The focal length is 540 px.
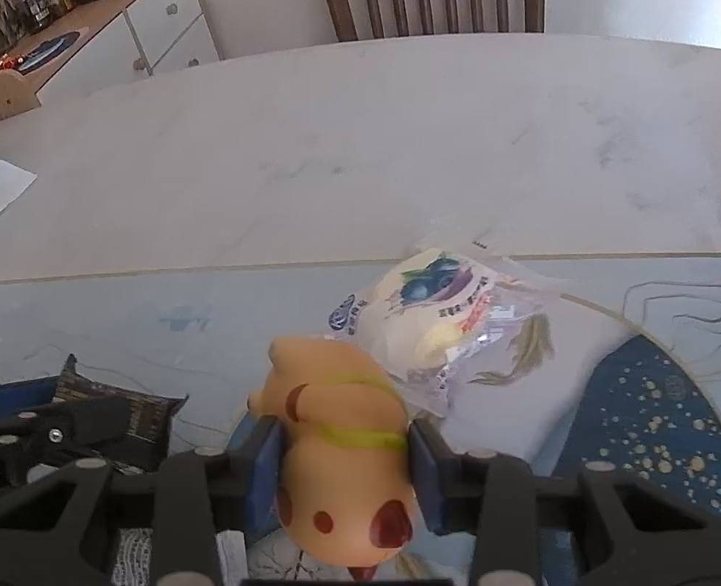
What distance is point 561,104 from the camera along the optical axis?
0.384 meters

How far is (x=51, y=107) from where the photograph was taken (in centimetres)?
58.3

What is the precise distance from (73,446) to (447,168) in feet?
0.919

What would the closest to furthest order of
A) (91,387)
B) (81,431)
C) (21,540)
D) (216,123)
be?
(21,540)
(81,431)
(91,387)
(216,123)

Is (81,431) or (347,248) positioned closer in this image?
(81,431)

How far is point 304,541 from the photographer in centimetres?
12.7

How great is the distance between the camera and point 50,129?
0.540m

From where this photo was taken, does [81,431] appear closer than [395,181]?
Yes

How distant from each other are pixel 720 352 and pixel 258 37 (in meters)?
1.166

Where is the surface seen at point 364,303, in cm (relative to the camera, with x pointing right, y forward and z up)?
(0.2, 24.0, -0.5)

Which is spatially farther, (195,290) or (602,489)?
(195,290)

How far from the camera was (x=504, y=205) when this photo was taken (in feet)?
1.062

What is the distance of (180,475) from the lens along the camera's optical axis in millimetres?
85

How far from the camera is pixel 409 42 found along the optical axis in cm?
48.9

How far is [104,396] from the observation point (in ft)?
0.679

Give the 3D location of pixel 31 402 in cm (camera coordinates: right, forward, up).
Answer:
(-14.7, 20.8, -4.8)

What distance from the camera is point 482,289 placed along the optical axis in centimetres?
22.9

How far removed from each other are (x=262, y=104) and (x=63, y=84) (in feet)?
1.360

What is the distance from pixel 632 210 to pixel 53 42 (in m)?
0.862

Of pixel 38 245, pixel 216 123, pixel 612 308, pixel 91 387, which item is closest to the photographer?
pixel 91 387

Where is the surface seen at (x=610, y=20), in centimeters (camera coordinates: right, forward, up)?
(54.1, 98.2, 59.0)

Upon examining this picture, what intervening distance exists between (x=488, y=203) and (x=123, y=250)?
252mm

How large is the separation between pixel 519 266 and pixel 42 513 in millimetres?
265
